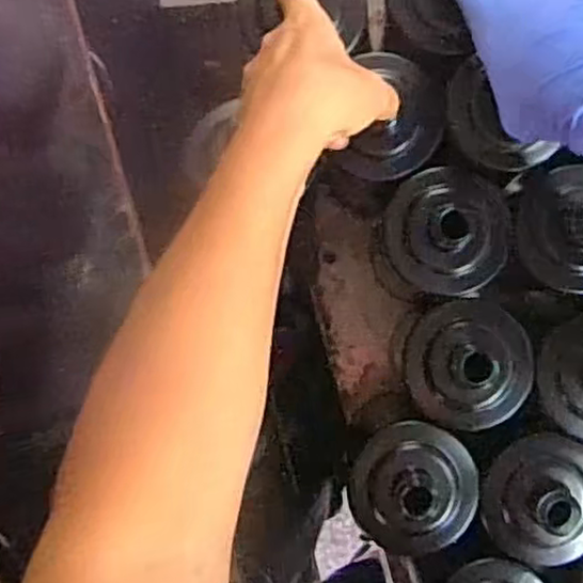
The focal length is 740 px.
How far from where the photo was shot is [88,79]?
0.509 m

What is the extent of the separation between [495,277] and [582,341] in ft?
0.226

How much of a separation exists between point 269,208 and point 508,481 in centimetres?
24.1

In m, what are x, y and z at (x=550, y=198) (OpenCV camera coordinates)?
(0.163, -0.058, 0.445)

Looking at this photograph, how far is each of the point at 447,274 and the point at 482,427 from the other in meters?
0.095

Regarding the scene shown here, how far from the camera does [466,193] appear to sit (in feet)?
1.467

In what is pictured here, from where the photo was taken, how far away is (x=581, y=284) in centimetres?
44.4

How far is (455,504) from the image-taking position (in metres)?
0.438

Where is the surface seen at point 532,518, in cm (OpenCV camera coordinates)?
(14.6, 13.6, 43.3)

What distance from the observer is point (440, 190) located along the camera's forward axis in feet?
1.477

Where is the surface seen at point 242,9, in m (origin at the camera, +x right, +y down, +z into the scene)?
(-0.028, -0.174, 0.455)

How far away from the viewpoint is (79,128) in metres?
0.502

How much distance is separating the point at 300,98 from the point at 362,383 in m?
0.326

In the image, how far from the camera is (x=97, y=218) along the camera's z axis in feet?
1.679

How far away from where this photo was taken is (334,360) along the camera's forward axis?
0.610 metres

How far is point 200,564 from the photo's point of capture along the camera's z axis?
27.9 cm
